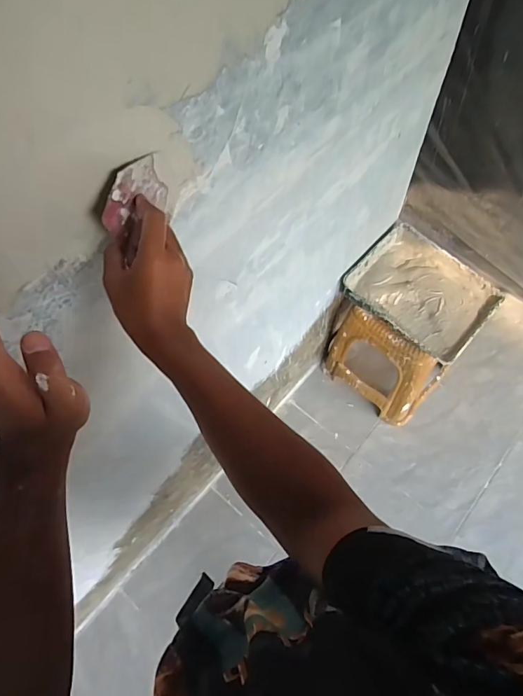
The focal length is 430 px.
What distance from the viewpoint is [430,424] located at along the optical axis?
4.753 ft

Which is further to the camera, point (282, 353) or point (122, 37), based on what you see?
point (282, 353)

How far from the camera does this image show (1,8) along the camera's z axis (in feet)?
0.89

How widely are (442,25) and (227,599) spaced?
0.89m

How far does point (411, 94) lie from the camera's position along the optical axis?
769mm

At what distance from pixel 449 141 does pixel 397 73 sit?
1.870ft

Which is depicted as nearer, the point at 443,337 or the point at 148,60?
the point at 148,60

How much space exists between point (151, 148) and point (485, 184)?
1104mm

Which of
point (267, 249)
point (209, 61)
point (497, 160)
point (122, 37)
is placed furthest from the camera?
point (497, 160)

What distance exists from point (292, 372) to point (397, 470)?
18.70 inches

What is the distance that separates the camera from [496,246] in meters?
1.42

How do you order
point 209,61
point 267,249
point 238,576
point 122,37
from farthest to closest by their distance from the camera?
point 267,249 > point 238,576 > point 209,61 > point 122,37

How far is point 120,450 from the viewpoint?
2.582 feet

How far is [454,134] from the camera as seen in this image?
1123mm

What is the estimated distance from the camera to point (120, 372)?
634mm

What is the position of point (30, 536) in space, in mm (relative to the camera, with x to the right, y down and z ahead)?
(-166, 137, 324)

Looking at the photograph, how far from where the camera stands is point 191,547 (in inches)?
55.27

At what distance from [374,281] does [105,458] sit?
33.14 inches

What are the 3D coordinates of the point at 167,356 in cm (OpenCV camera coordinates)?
(-8.8, 0.8, 41.7)

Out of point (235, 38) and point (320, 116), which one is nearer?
point (235, 38)

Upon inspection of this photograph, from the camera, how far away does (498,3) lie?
798mm

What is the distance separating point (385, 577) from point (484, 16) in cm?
103.9

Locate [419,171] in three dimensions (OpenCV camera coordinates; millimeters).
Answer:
(528, -586, 1411)
